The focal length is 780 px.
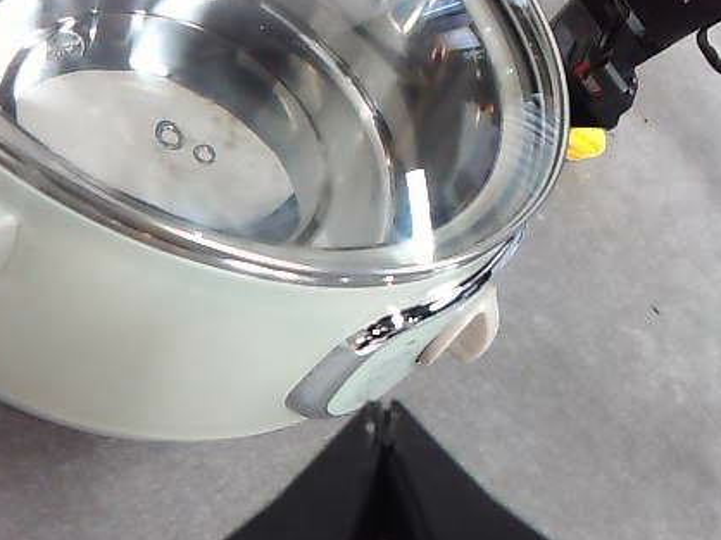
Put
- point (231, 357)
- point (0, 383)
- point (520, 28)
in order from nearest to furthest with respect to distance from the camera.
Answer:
point (231, 357) → point (0, 383) → point (520, 28)

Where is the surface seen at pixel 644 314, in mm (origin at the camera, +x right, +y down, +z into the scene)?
(177, 28, 486)

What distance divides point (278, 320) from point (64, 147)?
16.0 cm

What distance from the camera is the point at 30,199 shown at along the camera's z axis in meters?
0.18

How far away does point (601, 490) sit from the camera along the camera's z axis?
1.295ft

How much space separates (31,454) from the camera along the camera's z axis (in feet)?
0.93

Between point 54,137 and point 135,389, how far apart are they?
134 millimetres

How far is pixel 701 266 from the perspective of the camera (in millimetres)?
544

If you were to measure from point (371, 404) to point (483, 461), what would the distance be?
0.845 feet

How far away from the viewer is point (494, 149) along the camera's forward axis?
285 mm

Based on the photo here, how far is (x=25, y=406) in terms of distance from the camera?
255 mm

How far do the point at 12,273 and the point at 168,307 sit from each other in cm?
4.1

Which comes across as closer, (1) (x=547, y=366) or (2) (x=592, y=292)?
(1) (x=547, y=366)

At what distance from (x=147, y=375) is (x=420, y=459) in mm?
140

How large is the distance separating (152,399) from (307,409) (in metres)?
0.05

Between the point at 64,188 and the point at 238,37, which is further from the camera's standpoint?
the point at 238,37

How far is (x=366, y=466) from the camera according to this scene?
0.348ft

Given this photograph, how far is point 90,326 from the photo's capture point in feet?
0.70

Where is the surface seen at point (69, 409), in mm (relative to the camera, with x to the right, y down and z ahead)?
(-91, 44, 250)

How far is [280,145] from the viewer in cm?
37.0

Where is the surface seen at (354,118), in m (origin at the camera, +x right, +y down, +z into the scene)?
(-0.003, -0.070, 0.359)

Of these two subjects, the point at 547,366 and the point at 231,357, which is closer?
the point at 231,357

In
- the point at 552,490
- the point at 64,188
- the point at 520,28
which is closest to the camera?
the point at 64,188
